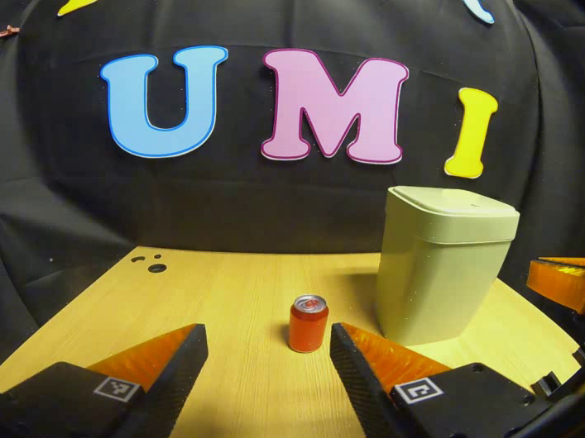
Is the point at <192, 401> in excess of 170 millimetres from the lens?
yep

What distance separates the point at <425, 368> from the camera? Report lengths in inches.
3.7

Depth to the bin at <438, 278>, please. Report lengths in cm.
32.3

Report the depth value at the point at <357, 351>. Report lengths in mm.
117

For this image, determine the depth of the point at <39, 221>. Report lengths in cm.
53.4

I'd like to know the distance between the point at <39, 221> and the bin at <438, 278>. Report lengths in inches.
39.4

